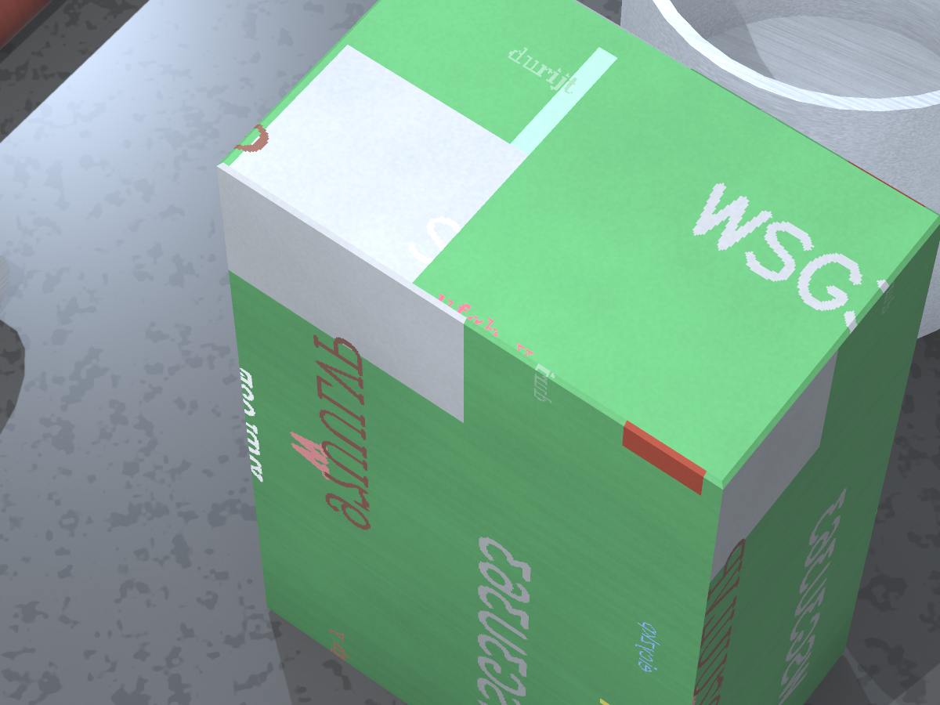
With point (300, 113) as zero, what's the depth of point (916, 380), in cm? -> 15.8 centimeters
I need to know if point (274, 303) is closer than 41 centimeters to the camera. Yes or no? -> No
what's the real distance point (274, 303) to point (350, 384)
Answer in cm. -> 1.9 centimeters
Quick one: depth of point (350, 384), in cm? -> 53.5 centimeters
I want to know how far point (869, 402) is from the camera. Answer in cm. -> 53.0 centimeters
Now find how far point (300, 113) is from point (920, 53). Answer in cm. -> 23.9 centimeters
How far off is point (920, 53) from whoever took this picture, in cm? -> 71.1 centimeters
